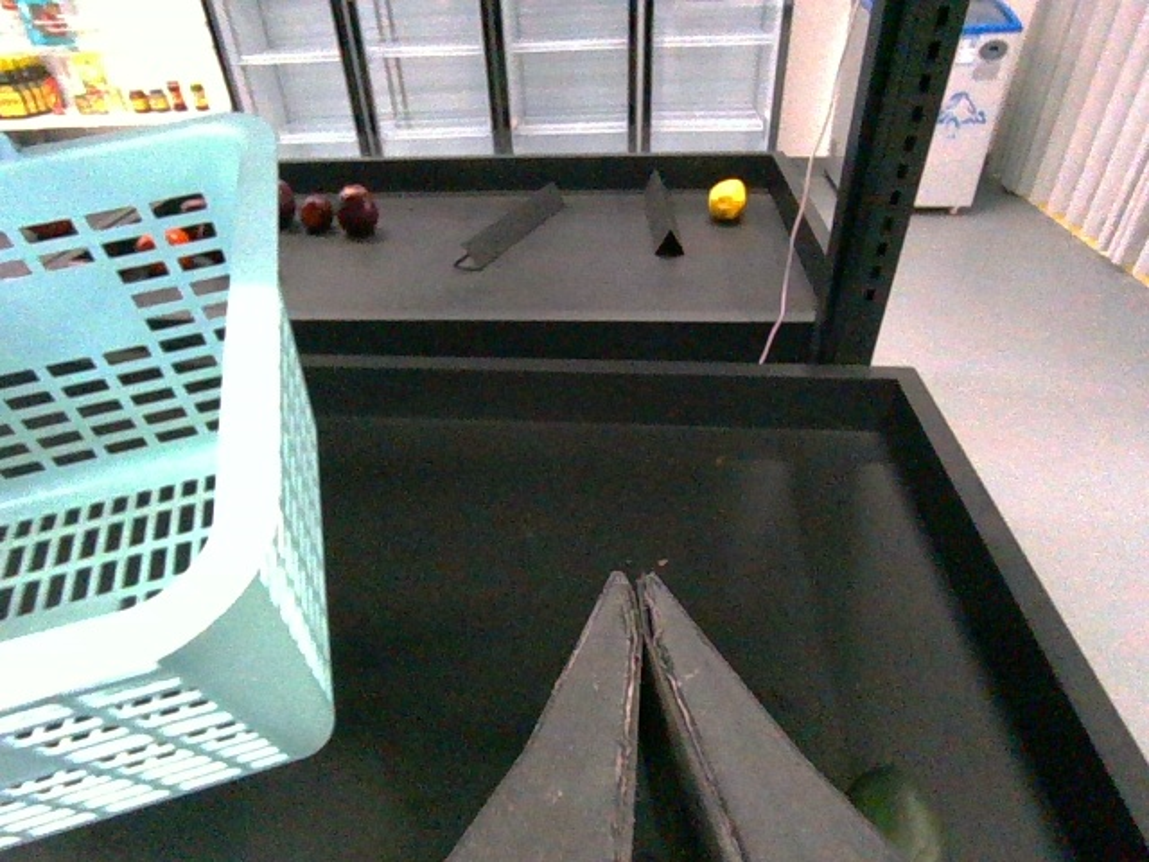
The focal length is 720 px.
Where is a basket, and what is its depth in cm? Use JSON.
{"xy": [162, 451], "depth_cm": 43.6}
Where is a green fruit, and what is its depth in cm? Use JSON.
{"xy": [898, 809], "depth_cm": 41.4}
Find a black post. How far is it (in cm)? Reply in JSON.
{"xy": [891, 180], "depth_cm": 65.8}
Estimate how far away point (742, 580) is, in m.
0.622
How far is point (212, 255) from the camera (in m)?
0.387
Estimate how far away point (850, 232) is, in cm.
71.5
